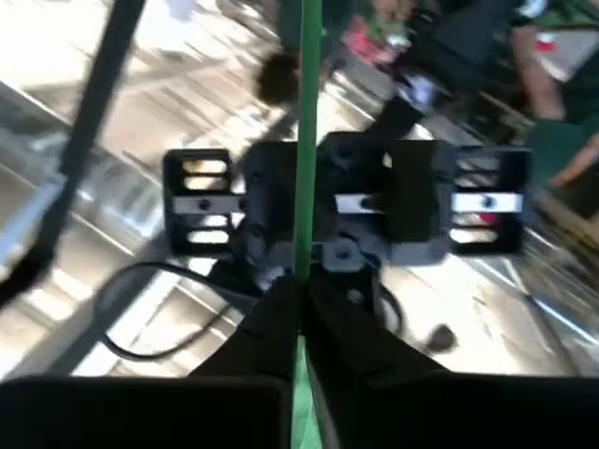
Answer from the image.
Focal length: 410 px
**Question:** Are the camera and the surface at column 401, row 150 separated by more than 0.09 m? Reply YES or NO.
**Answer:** YES

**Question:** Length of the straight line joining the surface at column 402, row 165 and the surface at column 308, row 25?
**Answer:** around 0.112 m

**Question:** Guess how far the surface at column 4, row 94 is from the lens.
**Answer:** around 2.484 m

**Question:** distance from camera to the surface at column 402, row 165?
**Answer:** around 0.196 m

